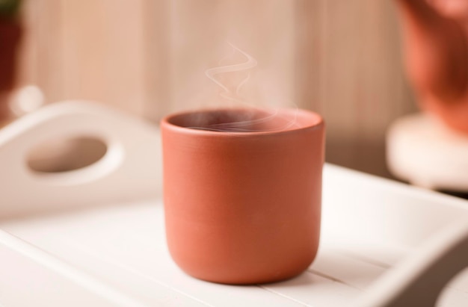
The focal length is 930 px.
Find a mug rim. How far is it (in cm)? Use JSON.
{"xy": [304, 125], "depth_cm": 47.8}
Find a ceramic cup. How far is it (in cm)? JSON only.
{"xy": [243, 193], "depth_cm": 44.4}
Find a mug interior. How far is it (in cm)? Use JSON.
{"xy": [245, 120], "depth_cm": 49.9}
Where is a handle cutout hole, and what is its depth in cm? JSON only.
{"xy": [66, 154], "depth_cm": 79.5}
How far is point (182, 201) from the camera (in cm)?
45.8
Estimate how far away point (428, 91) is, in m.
0.669
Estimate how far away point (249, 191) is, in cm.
44.4
